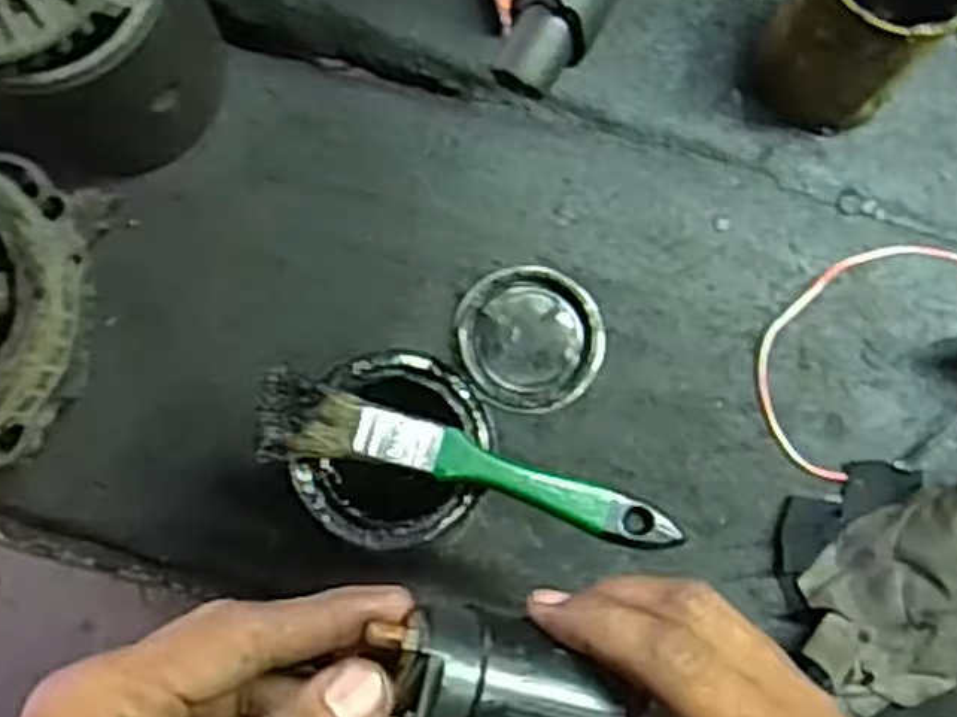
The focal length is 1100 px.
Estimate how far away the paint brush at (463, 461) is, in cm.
44.3
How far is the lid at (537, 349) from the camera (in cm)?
56.9
